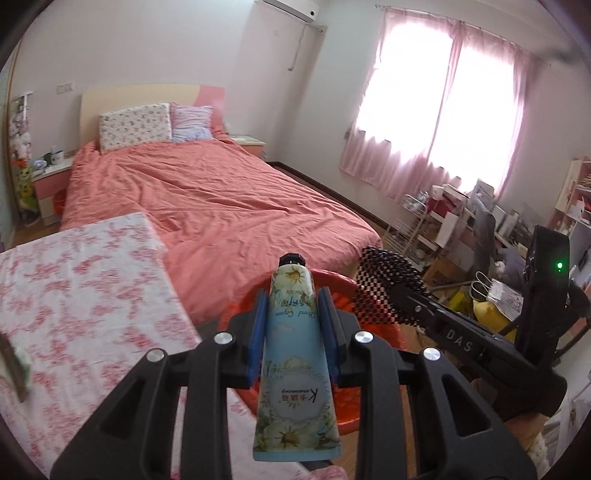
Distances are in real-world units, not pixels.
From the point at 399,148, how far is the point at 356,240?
154.3 centimetres

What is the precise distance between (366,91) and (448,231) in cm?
172.9

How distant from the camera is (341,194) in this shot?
2.690 metres

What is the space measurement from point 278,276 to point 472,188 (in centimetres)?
230.3

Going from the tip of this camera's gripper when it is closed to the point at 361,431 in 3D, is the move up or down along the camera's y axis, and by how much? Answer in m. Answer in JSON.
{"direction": "down", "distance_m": 0.017}

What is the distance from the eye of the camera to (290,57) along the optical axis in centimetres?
220.6

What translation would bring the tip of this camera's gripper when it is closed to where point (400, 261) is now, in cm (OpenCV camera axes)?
(10.1, -1.6, 6.9)

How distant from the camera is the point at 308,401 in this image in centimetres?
7.4

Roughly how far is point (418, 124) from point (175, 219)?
7.301ft

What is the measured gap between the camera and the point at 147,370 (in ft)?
0.176

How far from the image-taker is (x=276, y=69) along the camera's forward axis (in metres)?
2.221

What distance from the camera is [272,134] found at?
2844 mm

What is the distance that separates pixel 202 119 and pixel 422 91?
2.191 m

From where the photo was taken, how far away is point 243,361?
69mm

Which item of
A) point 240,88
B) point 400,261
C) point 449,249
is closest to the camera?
point 400,261

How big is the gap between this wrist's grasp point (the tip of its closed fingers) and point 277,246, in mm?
707

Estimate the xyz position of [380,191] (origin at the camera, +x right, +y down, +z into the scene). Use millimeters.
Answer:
(926, -537, 2276)

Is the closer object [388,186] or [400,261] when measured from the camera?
[400,261]

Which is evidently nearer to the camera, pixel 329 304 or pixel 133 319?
pixel 329 304

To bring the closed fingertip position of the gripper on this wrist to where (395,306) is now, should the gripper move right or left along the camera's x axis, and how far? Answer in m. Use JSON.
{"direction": "right", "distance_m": 0.088}

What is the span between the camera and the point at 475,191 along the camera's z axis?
1.443 metres

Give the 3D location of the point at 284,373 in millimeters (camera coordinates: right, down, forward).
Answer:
(-4, 54, 82)

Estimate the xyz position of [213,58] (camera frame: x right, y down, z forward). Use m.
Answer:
(-0.828, -1.875, 1.651)

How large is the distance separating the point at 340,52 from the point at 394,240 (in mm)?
2389

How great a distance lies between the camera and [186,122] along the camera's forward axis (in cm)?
172.4

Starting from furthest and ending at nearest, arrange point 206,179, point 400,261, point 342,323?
point 206,179 > point 400,261 > point 342,323
